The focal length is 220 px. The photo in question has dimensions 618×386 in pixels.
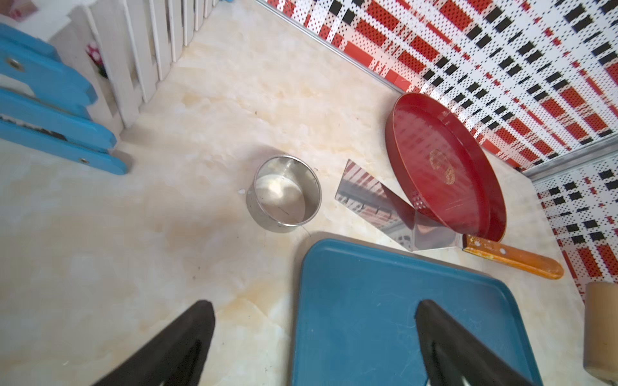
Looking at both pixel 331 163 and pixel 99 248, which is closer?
pixel 99 248

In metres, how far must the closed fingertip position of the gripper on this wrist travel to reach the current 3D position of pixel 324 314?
0.13

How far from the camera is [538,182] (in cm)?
69.0

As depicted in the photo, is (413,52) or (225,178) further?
(413,52)

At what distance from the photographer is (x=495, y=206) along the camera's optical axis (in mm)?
446

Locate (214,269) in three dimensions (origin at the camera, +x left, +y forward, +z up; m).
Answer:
(0.084, 0.187, -0.064)

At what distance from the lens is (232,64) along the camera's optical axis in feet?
0.93

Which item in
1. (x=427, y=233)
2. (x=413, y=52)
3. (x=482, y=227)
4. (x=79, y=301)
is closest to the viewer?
(x=79, y=301)

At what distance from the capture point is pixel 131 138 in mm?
196

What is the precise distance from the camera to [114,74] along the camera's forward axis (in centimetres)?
15.3

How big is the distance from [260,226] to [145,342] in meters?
0.11

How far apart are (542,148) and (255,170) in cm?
82.3

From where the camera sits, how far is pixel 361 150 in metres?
0.34

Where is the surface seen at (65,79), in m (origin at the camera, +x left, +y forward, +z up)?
(0.119, 0.104, 0.050)

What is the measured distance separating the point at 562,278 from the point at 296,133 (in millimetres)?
679

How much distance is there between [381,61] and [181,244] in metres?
0.52

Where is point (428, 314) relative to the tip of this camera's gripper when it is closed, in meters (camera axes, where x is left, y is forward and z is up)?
(-0.046, -0.010, 0.005)

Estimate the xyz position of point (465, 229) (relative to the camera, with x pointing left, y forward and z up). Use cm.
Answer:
(-27.0, 38.2, -6.4)

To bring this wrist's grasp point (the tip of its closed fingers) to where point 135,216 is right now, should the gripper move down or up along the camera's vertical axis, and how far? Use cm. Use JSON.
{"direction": "up", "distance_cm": 3.0}

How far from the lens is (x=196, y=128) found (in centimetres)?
22.8

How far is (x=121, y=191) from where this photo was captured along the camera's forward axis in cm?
17.8

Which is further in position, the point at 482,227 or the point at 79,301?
the point at 482,227

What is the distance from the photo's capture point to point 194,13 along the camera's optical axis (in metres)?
0.26

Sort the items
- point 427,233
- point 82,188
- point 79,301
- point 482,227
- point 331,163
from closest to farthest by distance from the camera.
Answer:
point 79,301 < point 82,188 < point 331,163 < point 427,233 < point 482,227

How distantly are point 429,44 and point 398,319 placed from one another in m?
0.49

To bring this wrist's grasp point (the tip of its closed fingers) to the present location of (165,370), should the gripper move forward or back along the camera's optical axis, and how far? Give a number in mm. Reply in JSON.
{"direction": "back", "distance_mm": 24}

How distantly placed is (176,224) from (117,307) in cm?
6.4
